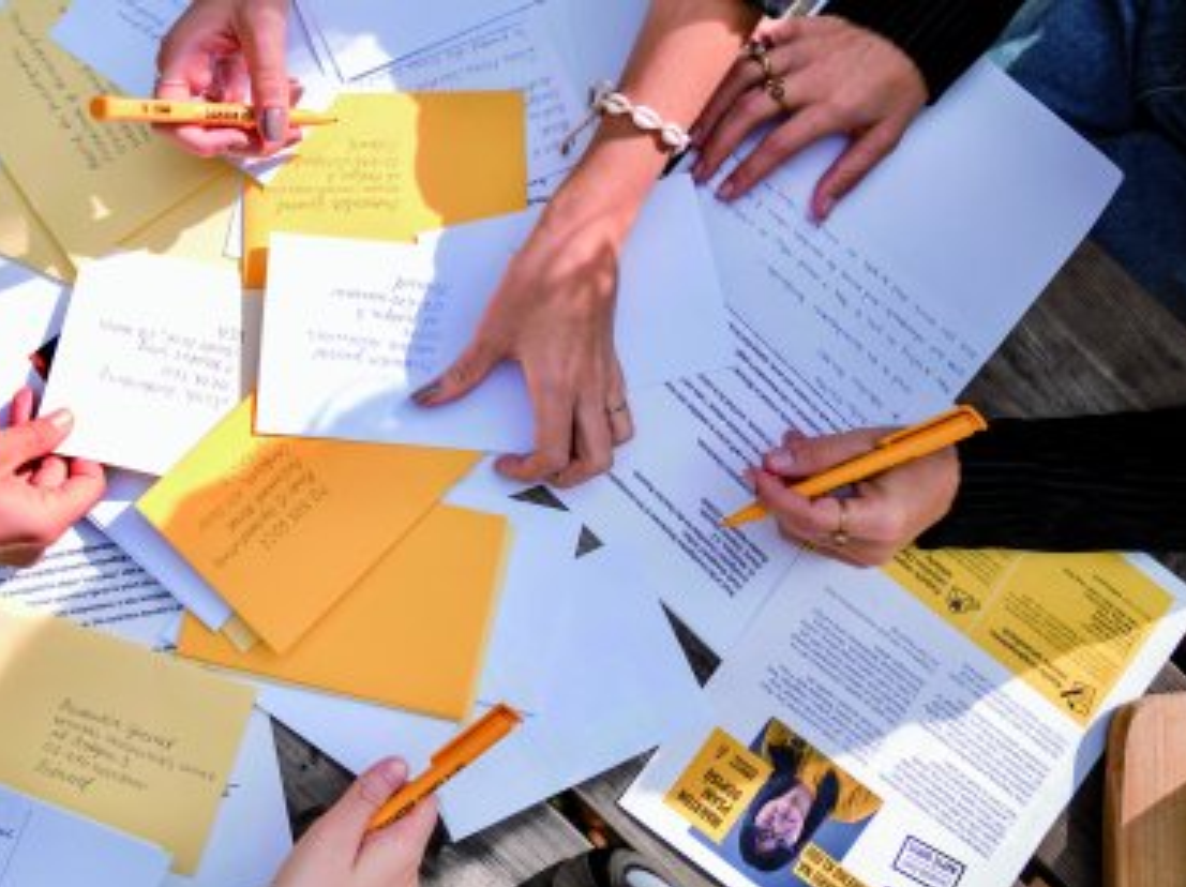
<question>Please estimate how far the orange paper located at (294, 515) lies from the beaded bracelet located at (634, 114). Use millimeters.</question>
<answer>258 mm.</answer>
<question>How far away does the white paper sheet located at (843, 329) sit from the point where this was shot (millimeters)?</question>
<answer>762 mm.</answer>
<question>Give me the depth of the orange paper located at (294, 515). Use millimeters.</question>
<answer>743 mm.</answer>
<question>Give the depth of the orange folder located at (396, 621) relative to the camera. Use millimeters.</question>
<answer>739 mm.</answer>
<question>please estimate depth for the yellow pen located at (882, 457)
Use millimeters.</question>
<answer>721 mm.</answer>
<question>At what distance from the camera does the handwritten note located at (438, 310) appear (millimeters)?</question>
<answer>757 mm.</answer>
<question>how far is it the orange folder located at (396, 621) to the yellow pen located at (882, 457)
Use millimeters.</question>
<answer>242 mm.</answer>
